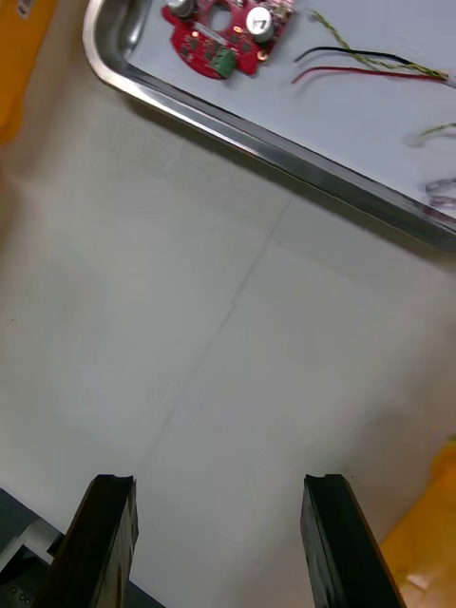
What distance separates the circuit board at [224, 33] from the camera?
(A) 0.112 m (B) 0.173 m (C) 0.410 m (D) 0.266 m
(D)
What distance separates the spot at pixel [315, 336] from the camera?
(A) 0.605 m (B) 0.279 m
(B)
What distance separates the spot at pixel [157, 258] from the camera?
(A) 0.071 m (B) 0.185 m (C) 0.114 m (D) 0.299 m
(D)
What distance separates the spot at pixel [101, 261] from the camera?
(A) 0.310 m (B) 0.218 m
(A)
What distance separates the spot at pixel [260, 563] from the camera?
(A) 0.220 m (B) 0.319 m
(B)
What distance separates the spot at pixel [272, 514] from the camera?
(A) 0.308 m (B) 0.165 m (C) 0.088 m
(A)
